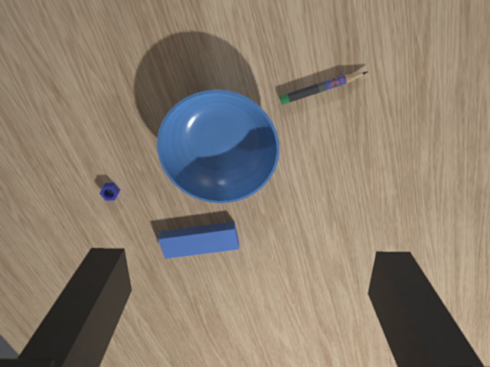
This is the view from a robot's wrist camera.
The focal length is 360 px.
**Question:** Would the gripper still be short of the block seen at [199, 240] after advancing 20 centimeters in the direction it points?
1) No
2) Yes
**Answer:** 2)

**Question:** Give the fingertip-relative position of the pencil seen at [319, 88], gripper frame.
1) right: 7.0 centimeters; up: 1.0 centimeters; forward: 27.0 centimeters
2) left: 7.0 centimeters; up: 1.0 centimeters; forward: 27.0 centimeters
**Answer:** 1)

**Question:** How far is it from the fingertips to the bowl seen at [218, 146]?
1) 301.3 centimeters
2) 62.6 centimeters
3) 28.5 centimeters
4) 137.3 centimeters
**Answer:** 3)

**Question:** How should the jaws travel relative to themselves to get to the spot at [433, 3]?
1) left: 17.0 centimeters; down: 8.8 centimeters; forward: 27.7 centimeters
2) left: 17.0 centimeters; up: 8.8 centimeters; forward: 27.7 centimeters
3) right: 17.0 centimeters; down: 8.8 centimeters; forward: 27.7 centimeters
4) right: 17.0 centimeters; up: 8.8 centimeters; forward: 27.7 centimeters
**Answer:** 4)

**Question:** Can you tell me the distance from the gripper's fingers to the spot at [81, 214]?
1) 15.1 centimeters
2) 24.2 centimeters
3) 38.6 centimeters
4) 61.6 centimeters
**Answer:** 3)

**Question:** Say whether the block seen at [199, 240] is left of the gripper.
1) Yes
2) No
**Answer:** 1)

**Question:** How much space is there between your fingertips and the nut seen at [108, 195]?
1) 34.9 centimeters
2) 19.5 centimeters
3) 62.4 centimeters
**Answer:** 1)

